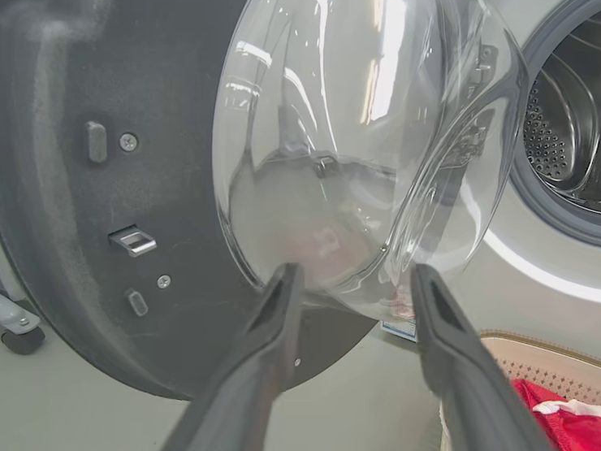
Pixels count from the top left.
Query: Farther one, the spot at pixel 148,11 or the spot at pixel 574,58?
Result: spot at pixel 574,58
Query: Which is the closer of the two, the spot at pixel 149,236 or the caster at 24,340?
Result: spot at pixel 149,236
Query: Guess how far the spot at pixel 323,88 is from the lens. Measure in millimeters. Just the number.
Result: 197
Query: Looking from the camera, how much further away is the spot at pixel 508,224 than the spot at pixel 406,6 in millimeters? Just the number.
Result: 314
Query: Estimate the camera's range to the spot at pixel 352,289. Measure in millimeters. Just the number.
Result: 232
